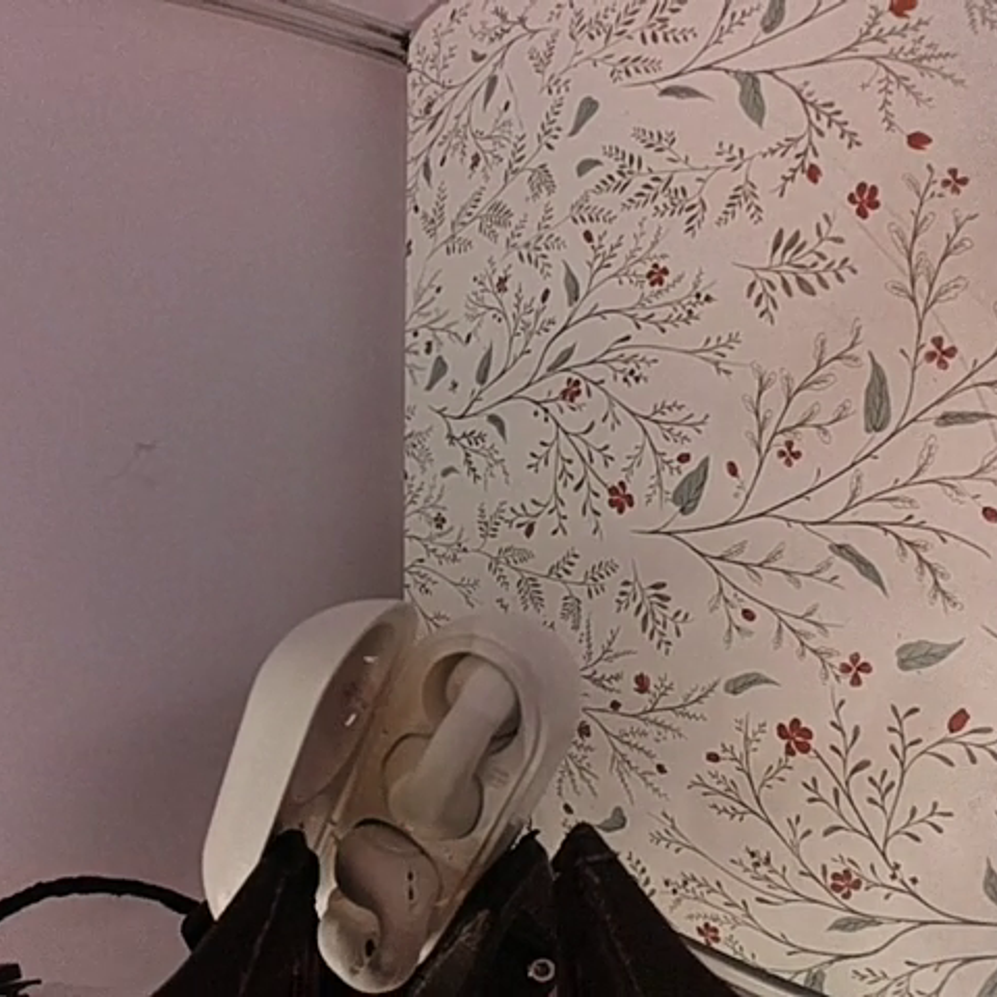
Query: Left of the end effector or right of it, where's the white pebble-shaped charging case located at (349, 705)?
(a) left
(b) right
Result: (a) left
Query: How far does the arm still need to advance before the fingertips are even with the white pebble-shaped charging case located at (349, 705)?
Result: 0.012 meters.
